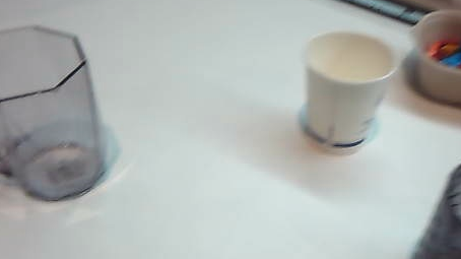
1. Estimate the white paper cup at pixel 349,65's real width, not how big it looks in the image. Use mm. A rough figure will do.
I'd put it at 61 millimeters.
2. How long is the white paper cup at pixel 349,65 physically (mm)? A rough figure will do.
It comes to about 99 millimeters.
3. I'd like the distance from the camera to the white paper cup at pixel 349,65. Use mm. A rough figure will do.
It's roughly 395 millimeters from the lens.
